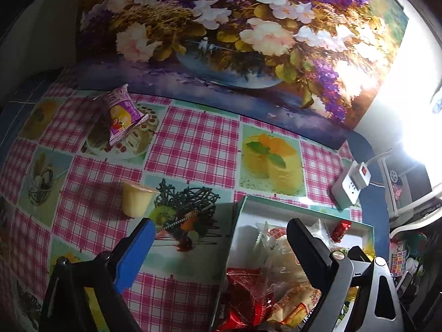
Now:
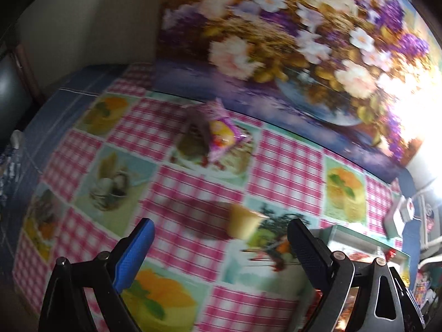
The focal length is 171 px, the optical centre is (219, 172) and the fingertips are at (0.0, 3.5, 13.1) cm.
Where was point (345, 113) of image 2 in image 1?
[259, 74]
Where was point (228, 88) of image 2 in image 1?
[134, 72]
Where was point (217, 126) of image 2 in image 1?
[115, 111]
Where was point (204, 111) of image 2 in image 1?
[107, 99]
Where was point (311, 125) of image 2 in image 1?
[222, 94]
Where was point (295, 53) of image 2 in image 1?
[192, 23]
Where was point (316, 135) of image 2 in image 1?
[230, 104]
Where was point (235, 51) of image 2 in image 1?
[136, 36]
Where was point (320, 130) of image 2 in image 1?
[233, 98]
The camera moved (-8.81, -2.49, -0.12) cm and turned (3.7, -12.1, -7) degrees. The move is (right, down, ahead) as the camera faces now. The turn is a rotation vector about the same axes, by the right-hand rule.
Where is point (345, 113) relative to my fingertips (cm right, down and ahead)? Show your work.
Same point in image 1: (259, 74)
Lens distortion: too large to triangulate
Depth by eye ≈ 21.9 cm
Right of the camera ≈ 21.4 cm
Down from the camera ≈ -10.1 cm
From the fingertips = (right, down, depth) - fingertips = (21.4, -10.1, 21.9) - (0.0, 3.5, 13.1) = (21.4, -13.6, 8.8) cm
If I closed now, would that point be between the fingertips? no
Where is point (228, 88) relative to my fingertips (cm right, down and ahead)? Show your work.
Same point in image 1: (134, 72)
Lens distortion: too large to triangulate
Depth by eye ≈ 26.7 cm
Right of the camera ≈ 1.4 cm
Down from the camera ≈ -14.5 cm
From the fingertips = (right, down, depth) - fingertips = (1.4, -14.5, 26.7) - (0.0, 3.5, 13.1) = (1.4, -18.0, 13.6) cm
If I closed now, would that point be between the fingertips? no
